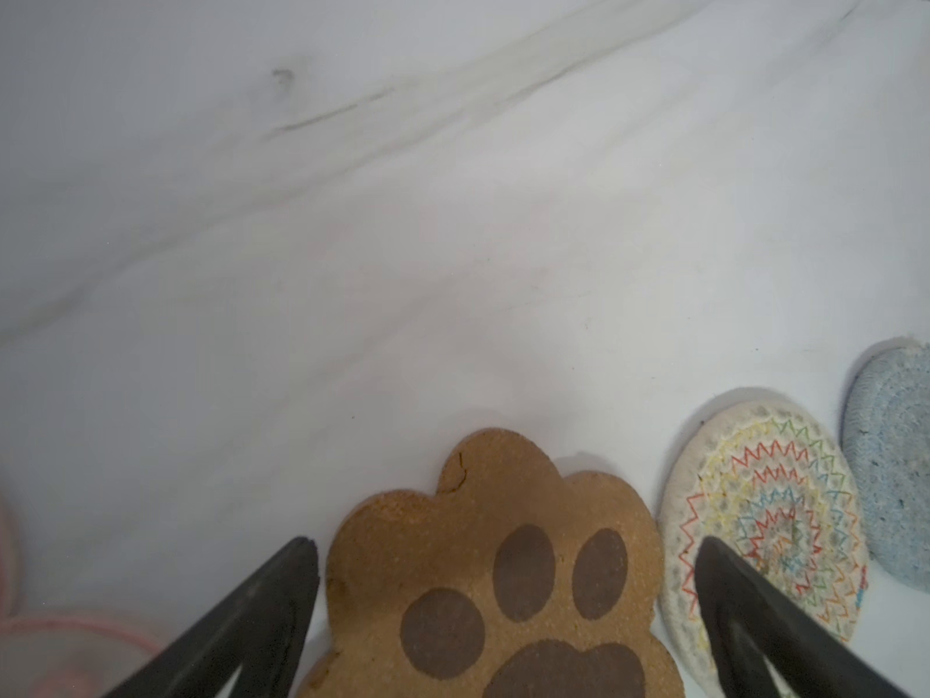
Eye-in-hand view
How far would the fingers have to move in a straight line to touch the cream woven round seen at column 762, row 488, in cm?

About 11.3 centimetres.

